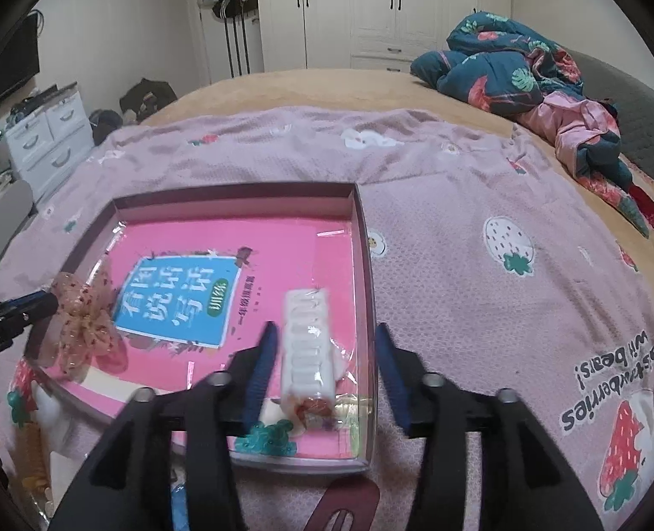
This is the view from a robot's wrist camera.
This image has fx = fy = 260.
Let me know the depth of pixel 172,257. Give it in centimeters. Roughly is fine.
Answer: Estimated at 22 centimeters.
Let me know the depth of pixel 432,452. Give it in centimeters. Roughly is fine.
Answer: Estimated at 5 centimeters.
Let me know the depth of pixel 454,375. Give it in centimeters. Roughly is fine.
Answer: Estimated at 15 centimeters.
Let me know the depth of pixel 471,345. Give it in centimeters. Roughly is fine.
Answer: Estimated at 16 centimeters.
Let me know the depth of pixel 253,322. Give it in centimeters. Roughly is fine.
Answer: Estimated at 18 centimeters.
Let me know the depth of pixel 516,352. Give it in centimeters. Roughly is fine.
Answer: Estimated at 15 centimeters.
